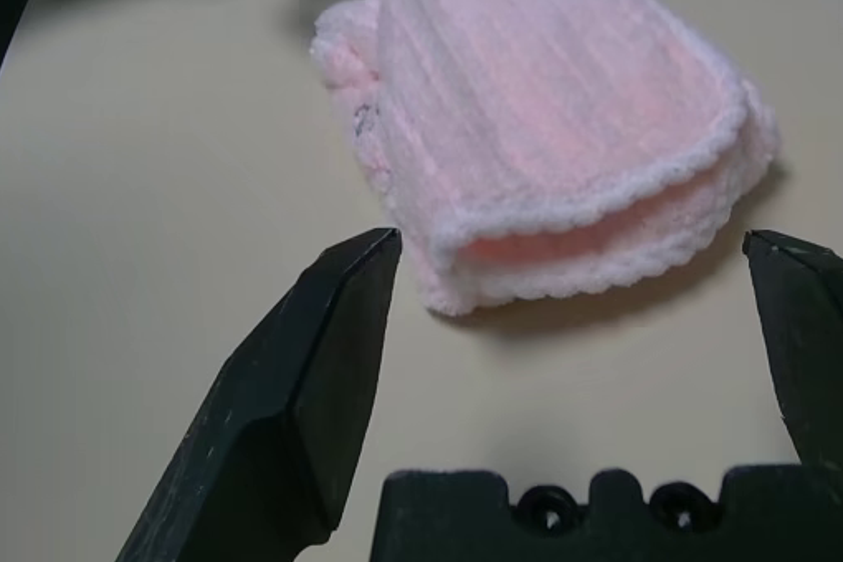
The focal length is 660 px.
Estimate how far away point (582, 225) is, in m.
0.186
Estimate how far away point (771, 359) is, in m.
0.110
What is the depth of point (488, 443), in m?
0.171
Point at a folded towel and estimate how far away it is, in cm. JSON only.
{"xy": [536, 113], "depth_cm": 21.2}
